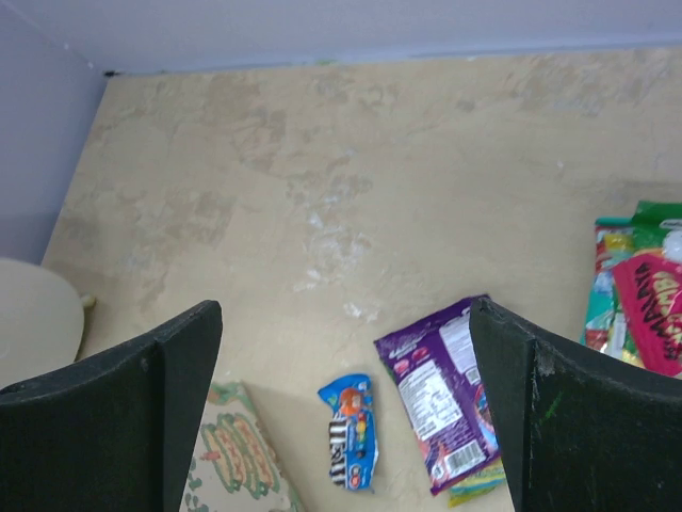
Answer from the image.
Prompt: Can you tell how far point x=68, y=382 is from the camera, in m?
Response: 0.076

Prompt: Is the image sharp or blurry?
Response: Blurry

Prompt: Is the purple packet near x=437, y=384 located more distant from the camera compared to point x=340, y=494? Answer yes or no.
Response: no

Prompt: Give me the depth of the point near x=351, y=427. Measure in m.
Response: 0.442

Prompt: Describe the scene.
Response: Several colourful snack-style packets lie on a beige, marked floor near pale walls. A rounded, pale object is at the left edge, and a patterned beige and green item lies near the bottom. Two dark gripper fingers reach in from the lower corners.

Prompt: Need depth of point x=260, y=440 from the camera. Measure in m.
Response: 0.485

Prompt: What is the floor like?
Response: It is a beige, stained floor with patchy darker marks.

